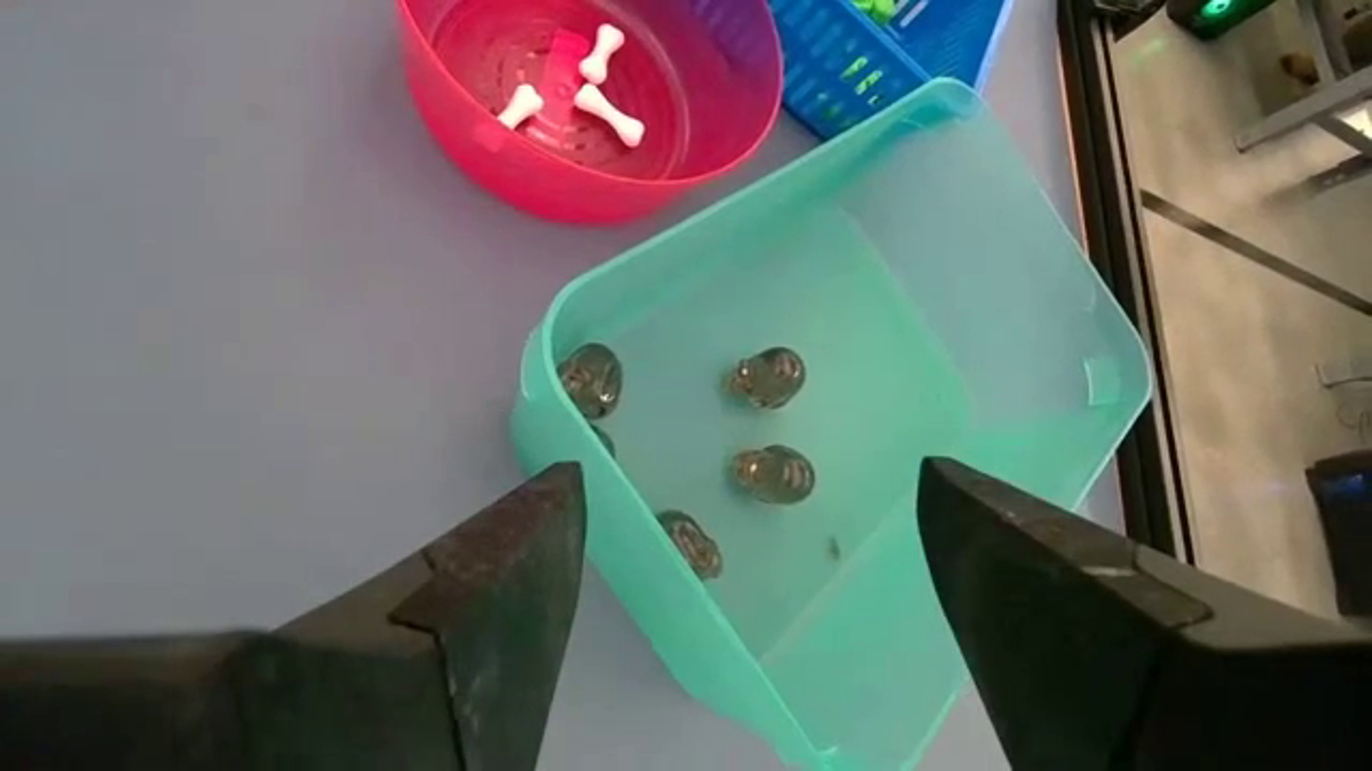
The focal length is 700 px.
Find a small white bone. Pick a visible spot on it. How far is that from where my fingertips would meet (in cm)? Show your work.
Where the fingertips would meet: at (752, 504), depth ≈ 10.9 cm
Small white bone: at (592, 103), depth ≈ 22.8 cm
Ahead = object depth - fingertip depth = 22.8 - 10.9 = 11.9 cm
Right of the fingertips ≈ -4.1 cm
Down from the fingertips ≈ -11.1 cm
Distance = √(ahead² + right² + down²) = √(11.9² + (-4.1)² + (-11.1)²) = 16.8 cm
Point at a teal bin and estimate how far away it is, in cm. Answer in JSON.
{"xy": [888, 260], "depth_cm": 28.2}
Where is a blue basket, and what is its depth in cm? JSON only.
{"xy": [860, 63], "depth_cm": 24.3}
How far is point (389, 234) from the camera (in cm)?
19.6
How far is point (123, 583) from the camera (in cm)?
14.9
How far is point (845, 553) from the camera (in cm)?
23.7
